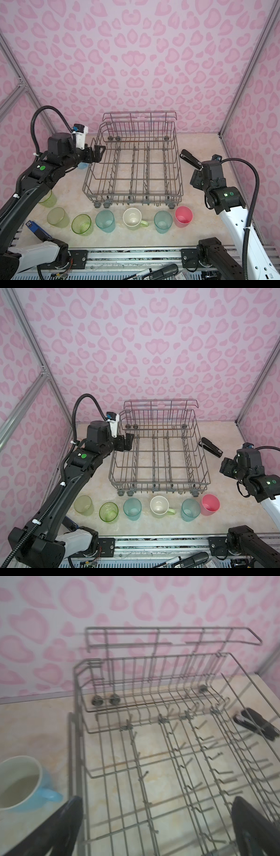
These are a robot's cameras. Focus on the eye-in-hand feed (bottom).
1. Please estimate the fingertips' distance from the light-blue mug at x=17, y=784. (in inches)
14.8
